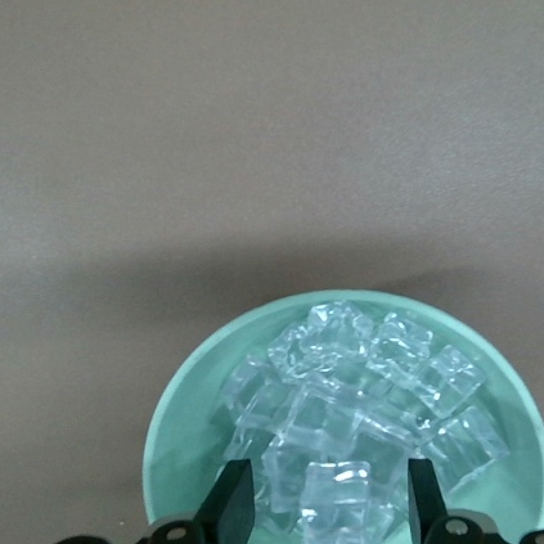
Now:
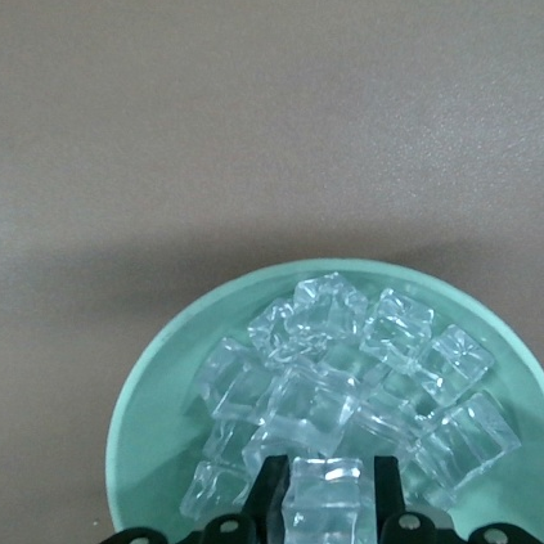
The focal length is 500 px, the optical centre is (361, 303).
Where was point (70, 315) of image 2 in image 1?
[105, 332]
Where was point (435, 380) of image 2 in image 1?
[433, 394]
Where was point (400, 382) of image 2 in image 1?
[402, 396]
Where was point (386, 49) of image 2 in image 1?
[390, 99]
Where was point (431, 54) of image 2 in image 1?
[430, 104]
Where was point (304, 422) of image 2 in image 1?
[318, 431]
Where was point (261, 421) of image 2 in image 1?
[278, 430]
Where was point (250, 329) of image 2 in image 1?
[269, 350]
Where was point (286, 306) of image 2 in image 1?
[300, 328]
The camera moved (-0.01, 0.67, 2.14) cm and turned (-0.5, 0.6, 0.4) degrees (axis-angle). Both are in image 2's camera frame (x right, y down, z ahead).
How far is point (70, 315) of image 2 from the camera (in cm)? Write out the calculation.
Match in image 1: (105, 332)
Lens distortion: small
With the camera's turn undone = (105, 332) rotated by (0.5, -0.6, -0.4) degrees = (99, 330)
Disparity in x = 99 − 70 = 29 px
Pixels from centre = 99 − 361 = -262 px
Depth = (focal length × move right − pixels from centre × move ahead) / disparity = (500 × (-0.01) − (-262) × 2.14) / 29 = (-5 − (-560.68)) / 29 = 555.68 / 29 = 19.2 cm
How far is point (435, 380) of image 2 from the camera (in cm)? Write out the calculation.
Match in image 1: (433, 394)
Lens distortion: small
With the camera's turn undone = (433, 394) rotated by (0.5, -0.6, -0.4) degrees = (428, 389)
Disparity in y = 389 − 380 = 9 px, too small to triangulate
Estimated depth ≈ 16.6 cm
